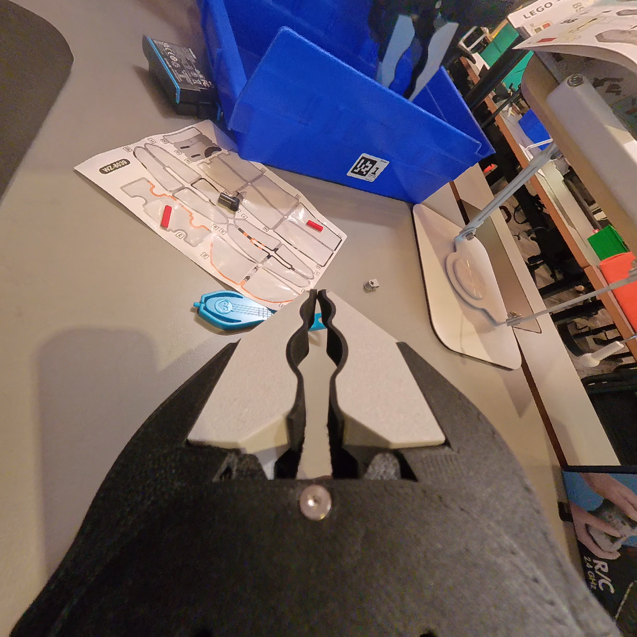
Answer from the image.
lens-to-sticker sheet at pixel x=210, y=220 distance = 204 mm
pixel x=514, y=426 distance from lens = 292 mm
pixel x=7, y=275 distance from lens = 133 mm
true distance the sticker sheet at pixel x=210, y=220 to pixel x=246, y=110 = 89 mm
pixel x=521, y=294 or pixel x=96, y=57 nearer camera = pixel x=96, y=57
